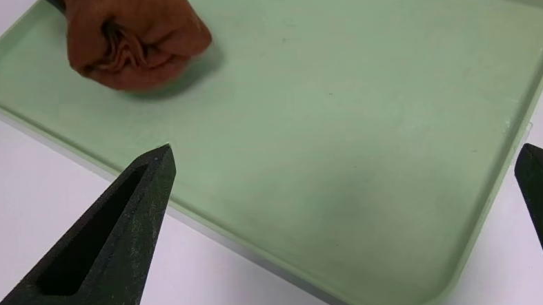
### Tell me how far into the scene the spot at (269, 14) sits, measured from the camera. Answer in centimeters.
I'd say 33.5cm.

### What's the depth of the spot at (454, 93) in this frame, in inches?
I'd estimate 10.4in.

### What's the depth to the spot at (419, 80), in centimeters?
It's roughly 27.5cm from the lens.

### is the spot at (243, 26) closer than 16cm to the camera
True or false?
False

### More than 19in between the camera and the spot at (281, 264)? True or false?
False

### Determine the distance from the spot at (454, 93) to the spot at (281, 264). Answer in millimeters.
roughly 145mm

